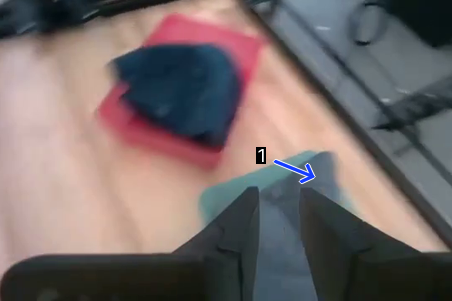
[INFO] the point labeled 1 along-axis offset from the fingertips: 9 in
